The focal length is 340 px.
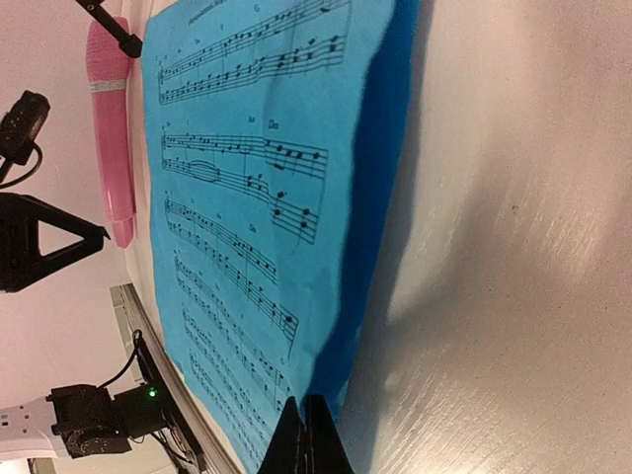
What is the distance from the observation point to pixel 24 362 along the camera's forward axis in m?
0.397

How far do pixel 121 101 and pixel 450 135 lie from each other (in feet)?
0.976

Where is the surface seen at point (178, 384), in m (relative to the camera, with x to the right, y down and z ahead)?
(-0.145, 0.163, 0.333)

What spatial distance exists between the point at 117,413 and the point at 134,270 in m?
0.184

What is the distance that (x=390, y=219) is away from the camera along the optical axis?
80 mm

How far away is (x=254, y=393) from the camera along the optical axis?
0.159m

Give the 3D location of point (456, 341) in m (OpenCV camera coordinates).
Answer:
(0.034, 0.024, 0.072)

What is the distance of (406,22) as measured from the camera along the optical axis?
6.1 centimetres

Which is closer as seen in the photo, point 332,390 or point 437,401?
point 437,401

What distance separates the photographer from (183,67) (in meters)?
0.154

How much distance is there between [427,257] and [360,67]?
46 millimetres

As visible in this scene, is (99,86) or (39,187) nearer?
(99,86)

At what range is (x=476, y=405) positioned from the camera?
6.9cm

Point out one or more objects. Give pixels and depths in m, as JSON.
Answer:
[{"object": "top sheet", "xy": [257, 197], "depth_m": 0.118}]

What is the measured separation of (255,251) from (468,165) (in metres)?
0.086

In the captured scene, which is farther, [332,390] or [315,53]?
[332,390]

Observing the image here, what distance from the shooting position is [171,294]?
0.241 m

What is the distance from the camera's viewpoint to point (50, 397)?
287mm
